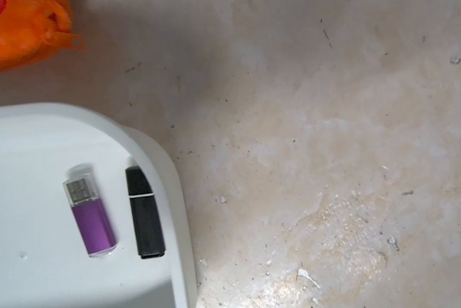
Q1. depth of the purple drive
Reply in plain English.
A1. I'd say 7in.

Q2. From the image, estimate how long the purple drive really is. Reply in plain English.
A2. Approximately 2in.

